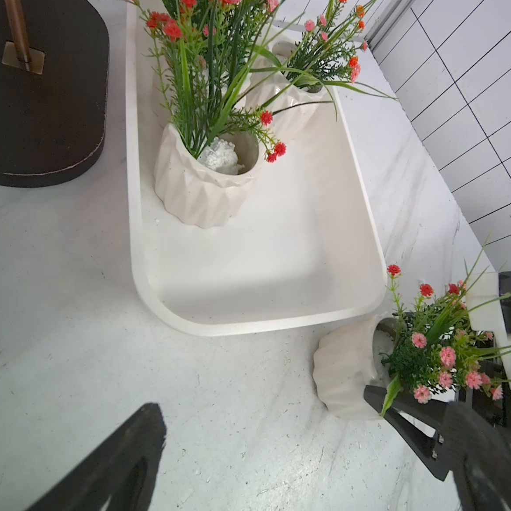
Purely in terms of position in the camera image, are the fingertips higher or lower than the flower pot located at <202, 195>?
lower

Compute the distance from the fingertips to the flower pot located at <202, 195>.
20.4 centimeters

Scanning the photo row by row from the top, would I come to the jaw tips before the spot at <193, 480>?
yes

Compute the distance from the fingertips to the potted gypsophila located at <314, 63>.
34.0 centimeters

